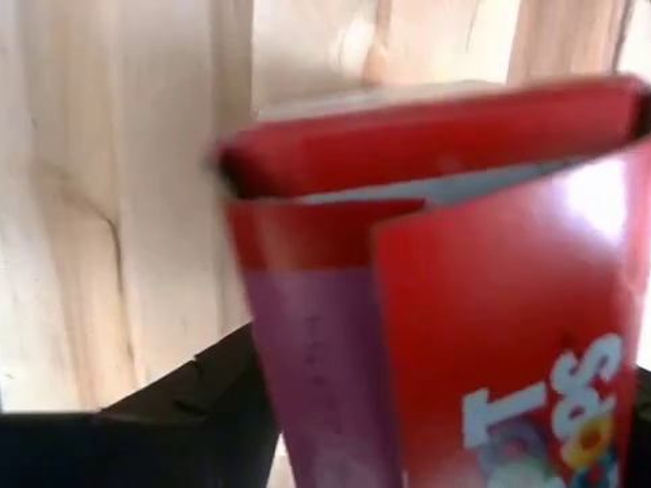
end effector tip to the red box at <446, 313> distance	0.063 m
